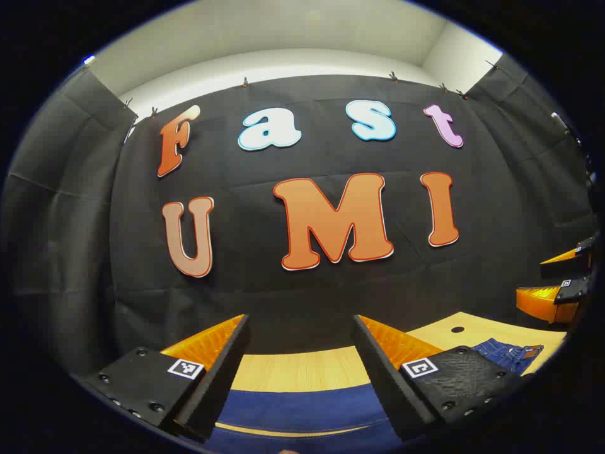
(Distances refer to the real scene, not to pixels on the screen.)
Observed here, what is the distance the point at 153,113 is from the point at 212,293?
1056 millimetres

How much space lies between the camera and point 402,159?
0.68 metres

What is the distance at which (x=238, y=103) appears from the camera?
0.69m

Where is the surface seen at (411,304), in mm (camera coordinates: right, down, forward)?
(435, 344, 661)

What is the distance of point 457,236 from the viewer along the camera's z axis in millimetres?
669

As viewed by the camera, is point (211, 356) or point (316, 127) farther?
point (316, 127)

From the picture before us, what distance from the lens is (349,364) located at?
20.65 inches

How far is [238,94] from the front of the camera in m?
0.69

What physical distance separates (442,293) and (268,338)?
746 mm

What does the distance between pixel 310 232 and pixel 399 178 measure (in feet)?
1.32

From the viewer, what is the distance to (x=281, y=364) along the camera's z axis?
0.56 meters

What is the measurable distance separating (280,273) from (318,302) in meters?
0.18

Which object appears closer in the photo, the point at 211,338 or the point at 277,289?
the point at 211,338

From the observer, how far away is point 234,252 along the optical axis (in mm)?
645

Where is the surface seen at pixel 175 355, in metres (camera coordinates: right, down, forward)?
(-0.066, 0.076, 0.068)

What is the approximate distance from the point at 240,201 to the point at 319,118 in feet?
1.56

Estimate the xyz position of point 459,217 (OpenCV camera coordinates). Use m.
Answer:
(0.668, -0.050, 0.671)

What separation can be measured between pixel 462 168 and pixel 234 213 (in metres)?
1.02

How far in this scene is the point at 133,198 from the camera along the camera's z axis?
638mm

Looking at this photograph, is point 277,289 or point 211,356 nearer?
point 211,356

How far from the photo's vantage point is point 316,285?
0.65 metres
